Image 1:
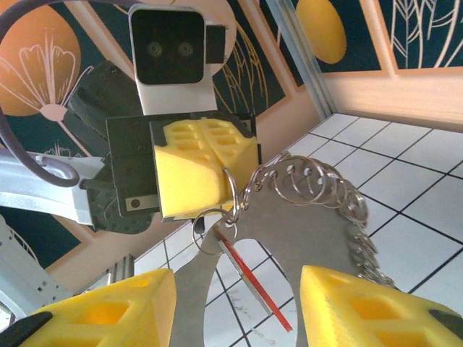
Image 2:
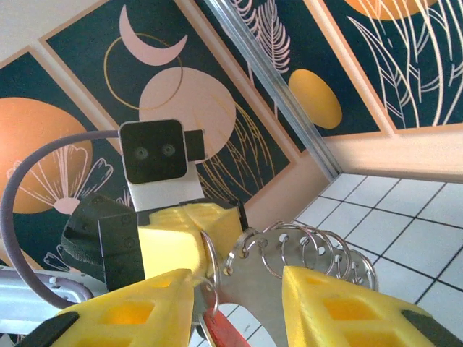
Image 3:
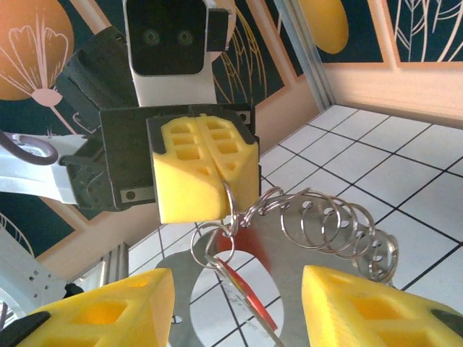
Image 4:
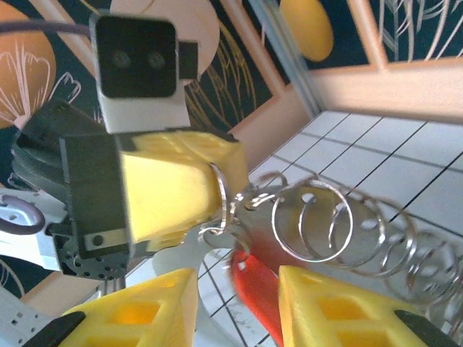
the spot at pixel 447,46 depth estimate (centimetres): 44.3
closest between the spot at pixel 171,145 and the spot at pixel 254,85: spot at pixel 171,145
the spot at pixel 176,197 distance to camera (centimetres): 9.5
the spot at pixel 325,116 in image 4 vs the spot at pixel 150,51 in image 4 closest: spot at pixel 150,51 in image 4
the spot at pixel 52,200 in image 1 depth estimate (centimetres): 29.7
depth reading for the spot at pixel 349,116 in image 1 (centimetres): 75.9
